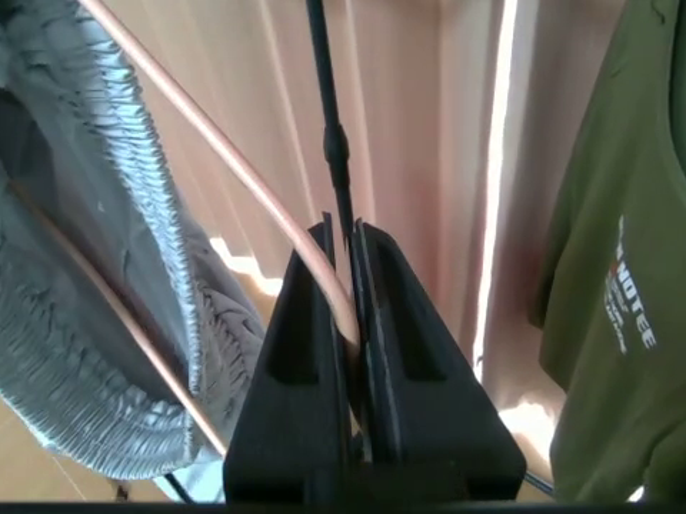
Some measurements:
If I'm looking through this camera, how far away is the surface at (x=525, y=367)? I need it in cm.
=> 100.6
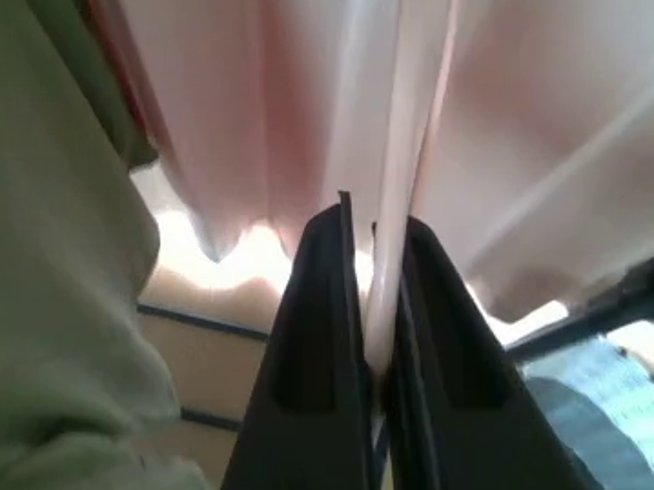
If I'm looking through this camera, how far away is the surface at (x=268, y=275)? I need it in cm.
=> 108.3
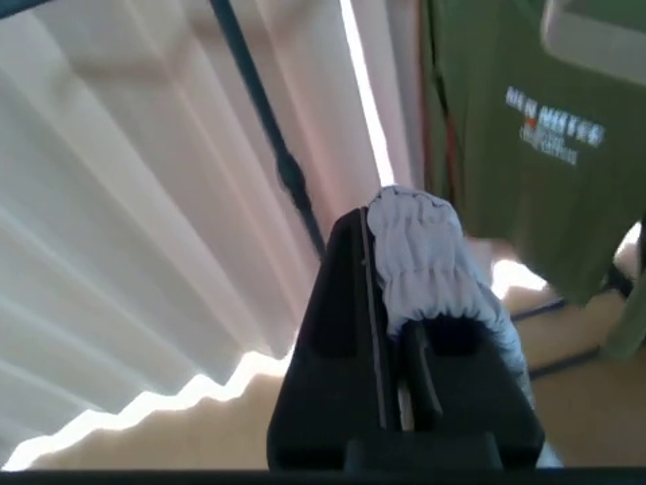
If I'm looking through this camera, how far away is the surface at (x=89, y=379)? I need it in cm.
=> 127.8
